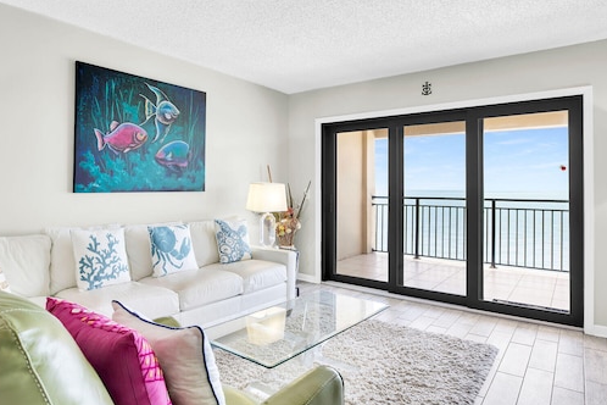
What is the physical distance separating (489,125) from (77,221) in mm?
3998

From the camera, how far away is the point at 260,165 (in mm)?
4861

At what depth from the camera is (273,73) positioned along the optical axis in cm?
437

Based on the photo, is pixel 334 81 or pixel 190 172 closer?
pixel 190 172

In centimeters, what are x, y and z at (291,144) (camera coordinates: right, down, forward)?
(-16, -80, 531)

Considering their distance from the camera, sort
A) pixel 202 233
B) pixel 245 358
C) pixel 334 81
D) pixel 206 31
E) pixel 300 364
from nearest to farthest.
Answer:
pixel 245 358
pixel 300 364
pixel 206 31
pixel 202 233
pixel 334 81

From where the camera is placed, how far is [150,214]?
3.65 metres

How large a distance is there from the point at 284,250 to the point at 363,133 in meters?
2.80

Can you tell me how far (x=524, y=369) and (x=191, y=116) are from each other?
3.54 m

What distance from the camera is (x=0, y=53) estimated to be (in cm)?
267

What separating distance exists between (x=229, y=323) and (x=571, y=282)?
3.08 metres

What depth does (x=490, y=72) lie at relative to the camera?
3.85 m

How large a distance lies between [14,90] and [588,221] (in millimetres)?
4662

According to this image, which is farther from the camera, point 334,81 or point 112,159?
point 334,81

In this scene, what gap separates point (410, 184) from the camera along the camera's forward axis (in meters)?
4.49

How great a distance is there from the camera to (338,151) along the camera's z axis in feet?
17.5

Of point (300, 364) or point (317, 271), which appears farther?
point (317, 271)

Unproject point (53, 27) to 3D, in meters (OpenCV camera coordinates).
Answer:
(-1.93, -1.35, 2.92)

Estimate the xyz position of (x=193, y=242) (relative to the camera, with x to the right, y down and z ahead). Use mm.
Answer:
(-1044, 371, 3677)

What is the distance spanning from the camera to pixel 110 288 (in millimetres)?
2742

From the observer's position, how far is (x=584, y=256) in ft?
11.3

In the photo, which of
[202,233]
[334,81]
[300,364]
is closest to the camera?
[300,364]

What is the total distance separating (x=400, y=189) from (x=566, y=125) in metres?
1.69
